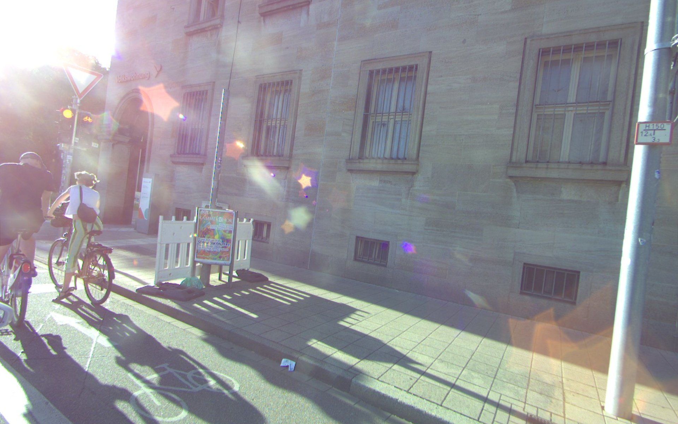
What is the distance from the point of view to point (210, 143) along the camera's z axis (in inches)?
413

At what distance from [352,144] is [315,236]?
7.38 ft

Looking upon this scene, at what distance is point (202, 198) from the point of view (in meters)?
10.6

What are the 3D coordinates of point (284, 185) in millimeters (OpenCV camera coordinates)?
(-1443, -891, 8922)

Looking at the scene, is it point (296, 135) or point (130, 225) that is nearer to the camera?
point (296, 135)

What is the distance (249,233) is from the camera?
7.05 metres

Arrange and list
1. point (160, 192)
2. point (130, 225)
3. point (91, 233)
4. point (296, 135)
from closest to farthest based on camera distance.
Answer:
point (91, 233)
point (296, 135)
point (160, 192)
point (130, 225)

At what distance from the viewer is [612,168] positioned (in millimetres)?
5403

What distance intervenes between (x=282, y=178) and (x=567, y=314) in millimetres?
6654

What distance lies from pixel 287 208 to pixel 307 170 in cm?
108

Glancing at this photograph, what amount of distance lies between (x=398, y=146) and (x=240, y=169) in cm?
474

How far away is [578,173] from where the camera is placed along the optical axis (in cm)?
564

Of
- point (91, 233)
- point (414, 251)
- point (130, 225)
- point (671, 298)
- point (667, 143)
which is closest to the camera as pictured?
point (667, 143)

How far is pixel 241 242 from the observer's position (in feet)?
22.6

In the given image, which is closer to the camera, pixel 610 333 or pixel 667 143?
pixel 667 143

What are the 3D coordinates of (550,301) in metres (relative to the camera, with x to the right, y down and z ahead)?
(3.49, 1.28, 5.81)

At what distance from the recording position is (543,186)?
19.5 ft

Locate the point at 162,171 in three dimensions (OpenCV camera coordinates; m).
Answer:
(-5.99, -1.60, 11.76)

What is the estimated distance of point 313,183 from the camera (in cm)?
846

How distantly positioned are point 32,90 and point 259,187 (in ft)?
126

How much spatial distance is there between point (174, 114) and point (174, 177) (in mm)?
2035

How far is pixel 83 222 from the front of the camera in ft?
15.3

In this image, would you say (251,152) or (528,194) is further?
(251,152)
